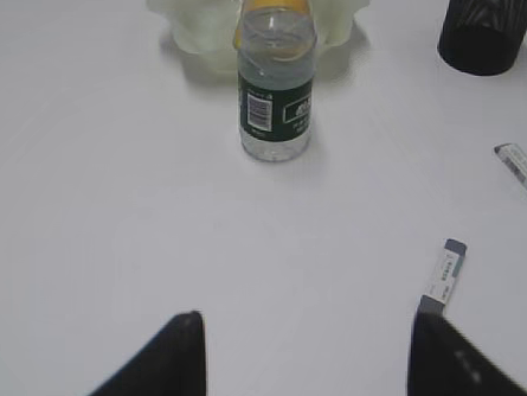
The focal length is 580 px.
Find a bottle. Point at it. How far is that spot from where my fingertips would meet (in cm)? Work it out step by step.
Where the fingertips would meet: pixel (305, 370), depth: about 12.0 cm
Bottle: pixel (275, 30), depth: about 40.3 cm
Ahead = object depth - fingertip depth = 40.3 - 12.0 = 28.3 cm
Right of the fingertips: about -1.5 cm
Down from the fingertips: about -15.1 cm
Straight-line distance = sqrt(ahead^2 + right^2 + down^2) = sqrt(28.3^2 + (-1.5)^2 + (-15.1)^2) = 32.1 cm
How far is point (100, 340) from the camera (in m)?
0.378
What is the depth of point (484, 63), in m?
0.562
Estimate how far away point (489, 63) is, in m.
0.562
